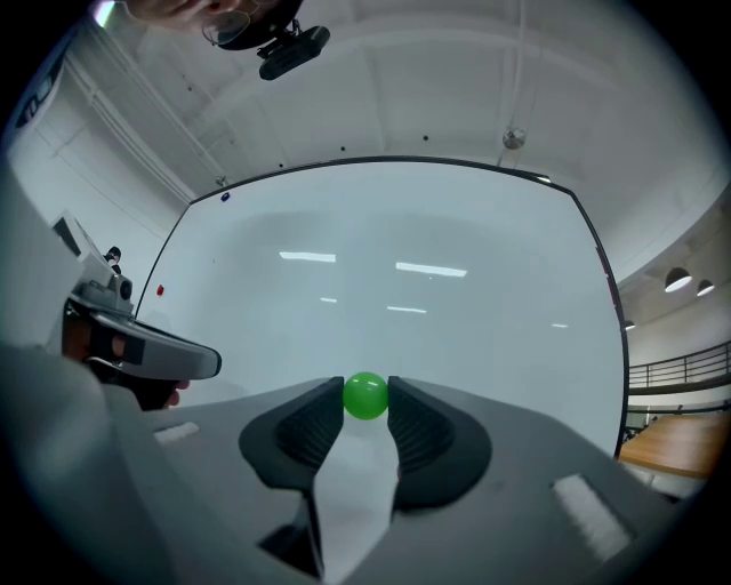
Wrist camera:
small green ball magnet (x, y) - [366, 395]
